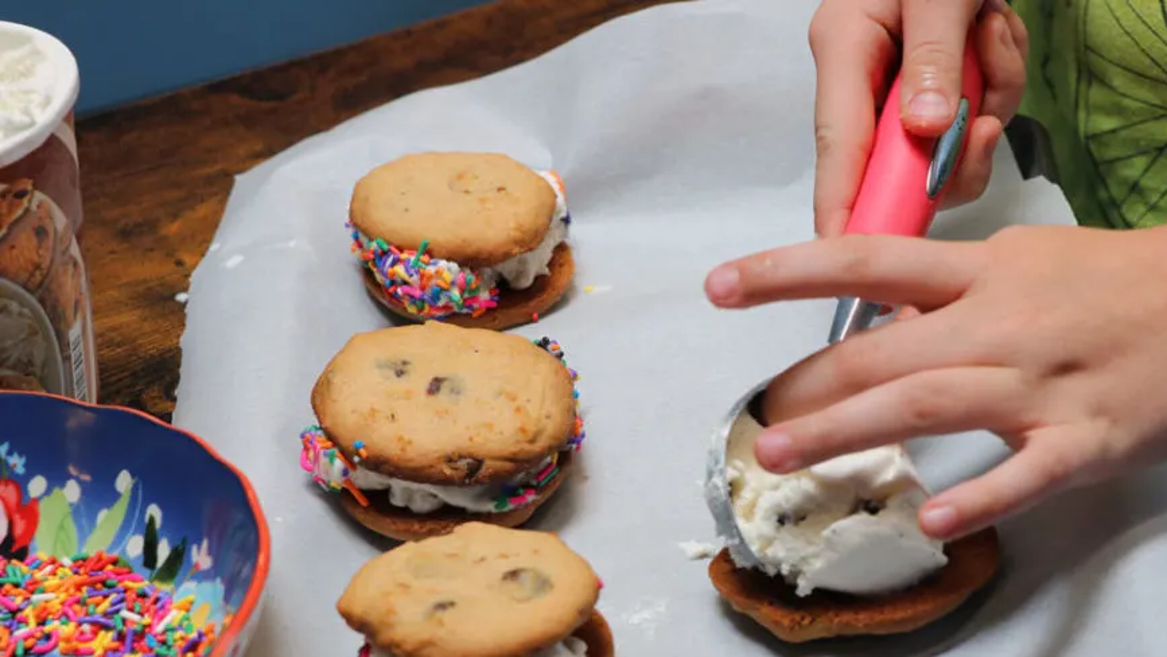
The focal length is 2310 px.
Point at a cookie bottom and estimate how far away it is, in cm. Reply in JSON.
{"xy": [858, 609], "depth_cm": 64.8}
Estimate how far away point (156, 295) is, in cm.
79.9
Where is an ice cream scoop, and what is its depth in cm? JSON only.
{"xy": [874, 212], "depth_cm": 68.6}
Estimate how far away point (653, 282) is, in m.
0.794
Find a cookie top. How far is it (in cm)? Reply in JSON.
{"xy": [471, 597], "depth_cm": 62.1}
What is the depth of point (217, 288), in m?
0.778
